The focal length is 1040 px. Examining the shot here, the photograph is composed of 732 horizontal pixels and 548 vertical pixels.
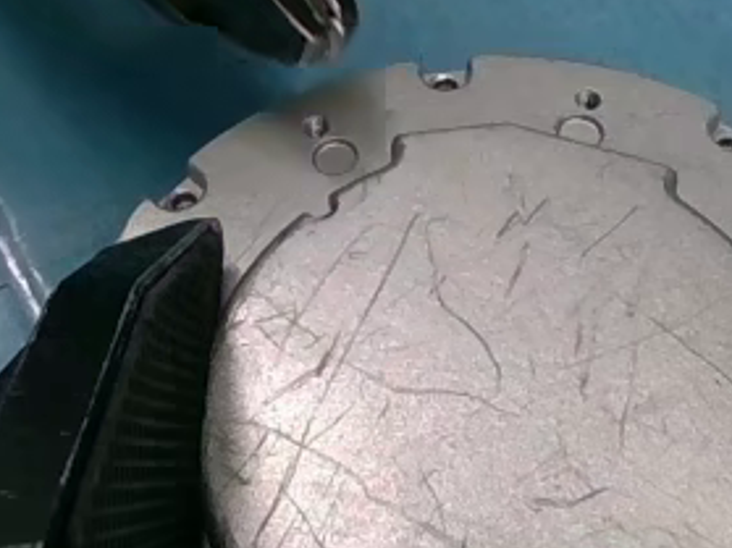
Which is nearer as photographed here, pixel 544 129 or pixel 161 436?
pixel 161 436

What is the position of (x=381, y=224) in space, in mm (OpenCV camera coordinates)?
(2, -5, 102)

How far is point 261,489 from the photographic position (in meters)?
0.09

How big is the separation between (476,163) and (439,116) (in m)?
0.01

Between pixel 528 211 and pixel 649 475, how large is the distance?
2.8 centimetres

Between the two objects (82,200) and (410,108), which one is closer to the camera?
(410,108)

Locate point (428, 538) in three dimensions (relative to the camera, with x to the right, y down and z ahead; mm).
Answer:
(5, 21, 83)

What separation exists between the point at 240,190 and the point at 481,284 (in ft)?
0.09

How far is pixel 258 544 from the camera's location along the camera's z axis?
0.08 meters

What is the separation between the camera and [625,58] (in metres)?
0.17

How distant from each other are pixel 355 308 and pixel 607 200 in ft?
0.09

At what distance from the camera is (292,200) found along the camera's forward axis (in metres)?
0.11

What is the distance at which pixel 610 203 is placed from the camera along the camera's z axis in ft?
0.33

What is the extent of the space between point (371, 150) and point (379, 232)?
0.01 meters

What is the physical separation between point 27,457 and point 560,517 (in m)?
0.04

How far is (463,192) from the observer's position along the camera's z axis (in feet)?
0.34

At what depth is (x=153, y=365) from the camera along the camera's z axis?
80 mm

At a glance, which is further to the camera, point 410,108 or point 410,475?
point 410,108

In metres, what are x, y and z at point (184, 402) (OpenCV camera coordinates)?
(-0.015, 0.010, 0.087)

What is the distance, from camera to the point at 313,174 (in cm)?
10.9

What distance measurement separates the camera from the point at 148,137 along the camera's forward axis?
0.15 meters

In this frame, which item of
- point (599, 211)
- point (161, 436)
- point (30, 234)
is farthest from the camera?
point (30, 234)

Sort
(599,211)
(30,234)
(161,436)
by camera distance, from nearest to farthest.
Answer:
(161,436), (599,211), (30,234)
